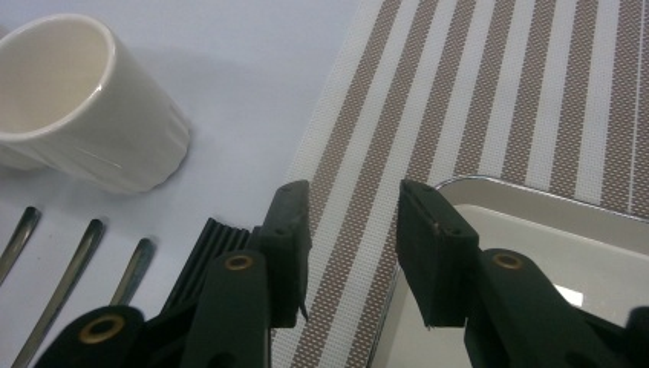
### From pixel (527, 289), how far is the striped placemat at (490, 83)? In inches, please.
About 6 in

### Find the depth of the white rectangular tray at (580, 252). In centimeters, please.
About 15 cm

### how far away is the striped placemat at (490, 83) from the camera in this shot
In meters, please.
About 0.19 m

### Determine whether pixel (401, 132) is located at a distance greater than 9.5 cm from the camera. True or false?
True

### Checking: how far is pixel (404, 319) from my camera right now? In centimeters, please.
About 15 cm

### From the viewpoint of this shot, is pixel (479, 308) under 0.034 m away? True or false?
False

